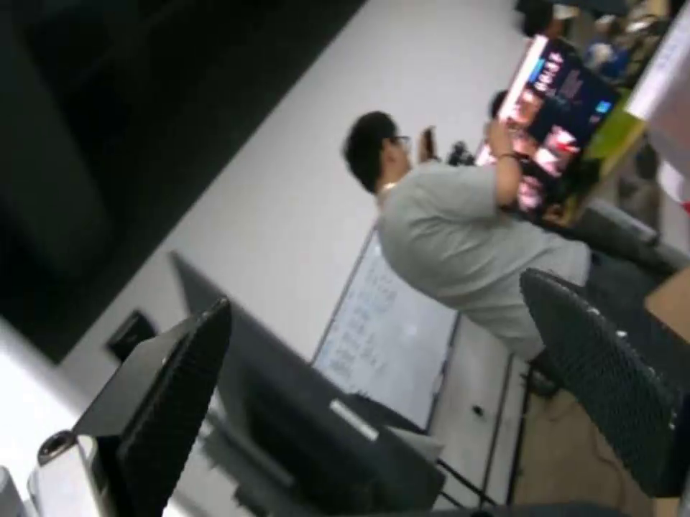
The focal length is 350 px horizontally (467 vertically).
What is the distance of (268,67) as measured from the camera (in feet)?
11.784

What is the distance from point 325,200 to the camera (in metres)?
3.138

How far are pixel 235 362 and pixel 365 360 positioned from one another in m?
2.105

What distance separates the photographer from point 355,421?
55.6cm

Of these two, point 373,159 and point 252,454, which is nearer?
point 252,454

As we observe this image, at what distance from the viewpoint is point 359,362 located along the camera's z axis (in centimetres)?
262.9

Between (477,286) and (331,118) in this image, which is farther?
(331,118)

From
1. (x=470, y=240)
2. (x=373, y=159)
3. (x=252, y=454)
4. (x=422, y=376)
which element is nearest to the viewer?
(x=252, y=454)

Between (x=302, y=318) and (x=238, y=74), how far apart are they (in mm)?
2001

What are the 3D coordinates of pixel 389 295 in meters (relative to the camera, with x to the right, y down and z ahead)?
(0.366, 0.211, 2.885)

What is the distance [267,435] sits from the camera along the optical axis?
666 mm

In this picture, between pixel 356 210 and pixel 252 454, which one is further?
pixel 356 210

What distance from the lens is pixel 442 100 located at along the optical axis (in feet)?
11.741

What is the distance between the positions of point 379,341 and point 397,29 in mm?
2778

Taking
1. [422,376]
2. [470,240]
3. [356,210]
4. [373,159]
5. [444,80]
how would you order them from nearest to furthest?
1. [470,240]
2. [373,159]
3. [422,376]
4. [356,210]
5. [444,80]

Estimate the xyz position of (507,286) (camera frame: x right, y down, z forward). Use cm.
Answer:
(49.1, 5.6, 105.3)

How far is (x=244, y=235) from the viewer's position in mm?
2970

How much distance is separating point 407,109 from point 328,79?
862mm

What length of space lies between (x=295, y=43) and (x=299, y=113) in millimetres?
698

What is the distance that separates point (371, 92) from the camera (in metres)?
3.623

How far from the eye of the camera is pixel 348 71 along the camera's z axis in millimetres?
3720

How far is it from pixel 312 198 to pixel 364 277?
2.396ft

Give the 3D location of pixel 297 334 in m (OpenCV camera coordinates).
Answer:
(-0.365, 0.424, 2.710)
